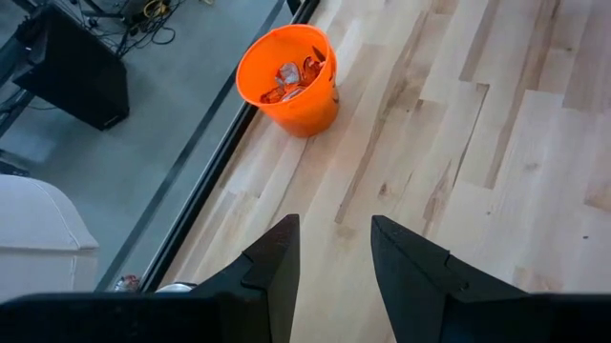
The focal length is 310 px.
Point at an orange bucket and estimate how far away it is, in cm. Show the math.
Pixel: (304, 114)
Edges: (254, 44), (337, 105)
Span in the image = sqrt((337 - 254)^2 + (105 - 44)^2) = 103 px
True span: about 16.0 cm
Distance = focal length * true span / span in the image = 310 * 16.0 / 103 = 48.2 cm
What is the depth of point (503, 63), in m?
0.44
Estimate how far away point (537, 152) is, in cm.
38.0
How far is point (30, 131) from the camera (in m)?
2.57
